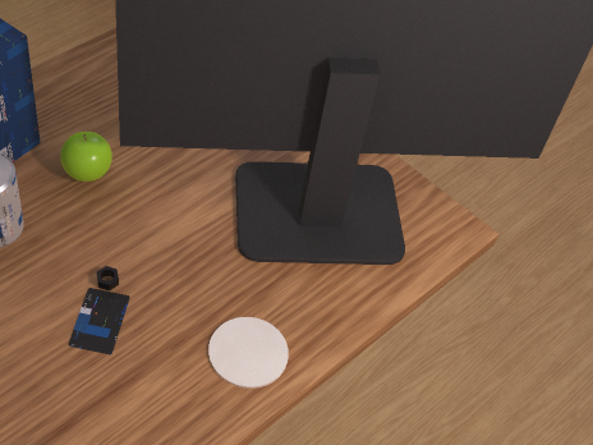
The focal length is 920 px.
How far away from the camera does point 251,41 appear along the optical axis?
100.2cm

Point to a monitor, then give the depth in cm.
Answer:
[349, 55], 102.9 cm

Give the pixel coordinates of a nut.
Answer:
(107, 273)

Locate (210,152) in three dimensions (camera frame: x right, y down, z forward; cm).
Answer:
(-12.2, -9.9, 129.6)

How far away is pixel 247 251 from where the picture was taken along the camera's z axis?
46.55 inches

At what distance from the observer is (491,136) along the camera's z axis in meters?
1.150

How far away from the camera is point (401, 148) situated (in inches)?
45.51

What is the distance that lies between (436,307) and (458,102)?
3.205ft

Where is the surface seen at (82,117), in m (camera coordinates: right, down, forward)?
(-0.311, -0.153, 1.310)

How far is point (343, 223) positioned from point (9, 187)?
0.437 m

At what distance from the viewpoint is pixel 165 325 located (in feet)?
3.636

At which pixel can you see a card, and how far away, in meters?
(99, 321), 1.098 meters

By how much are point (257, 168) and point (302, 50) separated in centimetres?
28.9

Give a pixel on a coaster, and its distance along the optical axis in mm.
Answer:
[248,352], 1096 mm

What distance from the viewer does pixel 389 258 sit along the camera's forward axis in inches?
47.40

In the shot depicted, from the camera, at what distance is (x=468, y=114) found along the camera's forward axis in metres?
1.117

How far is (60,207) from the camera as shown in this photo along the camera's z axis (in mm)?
1201
